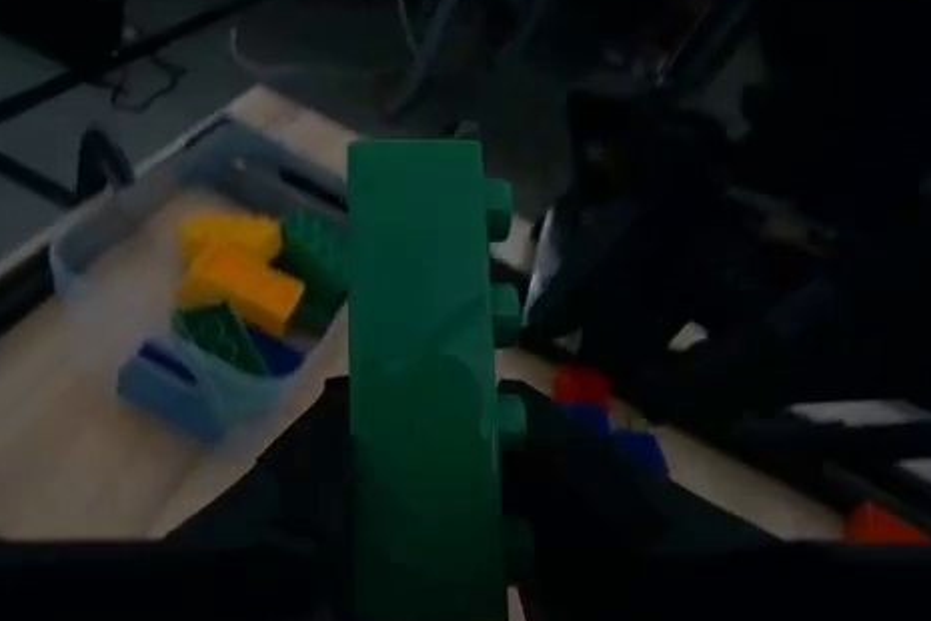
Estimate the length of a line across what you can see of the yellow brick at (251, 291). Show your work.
True size ≈ 6.5 cm
Edge pixels: (189, 271), (294, 306)
Size in pixels = √((294 − 189)² + (306 − 271)²) = 111 px
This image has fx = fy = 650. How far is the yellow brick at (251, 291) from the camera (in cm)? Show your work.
Depth = focal length × true size ÷ size in pixels = 650 × 6.5 ÷ 111 = 38.1 cm
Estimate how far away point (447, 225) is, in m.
0.091
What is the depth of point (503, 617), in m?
0.080
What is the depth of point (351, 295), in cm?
8.9
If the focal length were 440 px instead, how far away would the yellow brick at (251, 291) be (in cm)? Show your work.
Depth = focal length × true size ÷ size in pixels = 440 × 6.5 ÷ 111 = 25.8 cm
